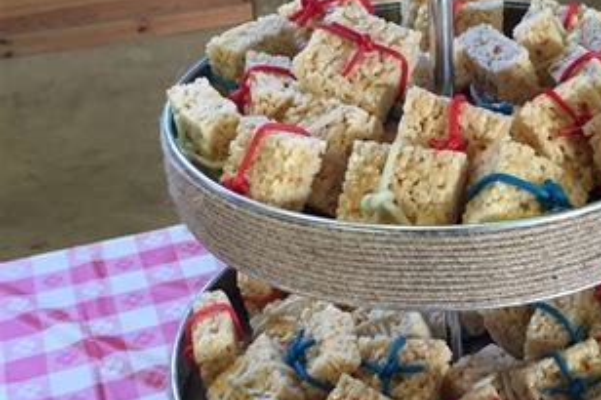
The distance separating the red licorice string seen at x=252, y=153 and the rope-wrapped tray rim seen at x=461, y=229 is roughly 14 centimetres.
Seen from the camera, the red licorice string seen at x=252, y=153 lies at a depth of 91 centimetres.
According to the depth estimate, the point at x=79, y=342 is 118 centimetres from the camera.
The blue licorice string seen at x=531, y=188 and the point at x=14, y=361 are 46 centimetres apart.
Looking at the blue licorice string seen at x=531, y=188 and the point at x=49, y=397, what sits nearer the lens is the blue licorice string seen at x=531, y=188.
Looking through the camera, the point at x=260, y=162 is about 91 centimetres away.
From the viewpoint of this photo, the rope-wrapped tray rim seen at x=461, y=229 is 83 centimetres away.
